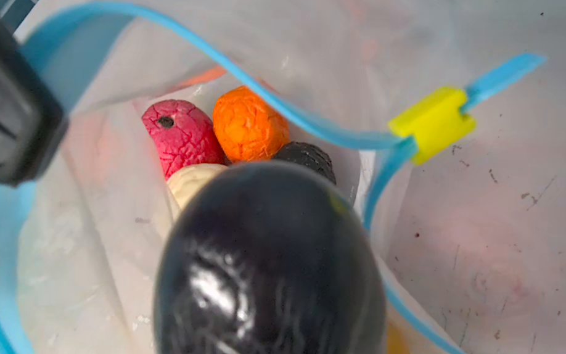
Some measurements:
Any idea how far the surface at column 243, row 352 is from the surface at column 453, row 305 (cm)? Roughly is fine.
23 centimeters
How far away from the viewer does the surface at column 169, row 162 sit (cm)? Roughly is fine.
31 centimeters
Please verify whether the lens is less than 9 centimeters from the surface at column 243, row 352.
yes
How much is the distance from the surface at column 508, row 191 to the surface at column 247, row 256 (cm)? Roughly is fine.
25 centimeters
How much further away from here is the surface at column 453, row 305 than the surface at column 263, row 330 (cm)? Roughly is fine.
19 centimeters
Say the depth of the surface at column 253, row 140. I need it in cm. Roughly is fine.
30 centimeters
what depth is the surface at column 508, row 191 at
I need it in cm. Roughly is fine.
27 centimeters
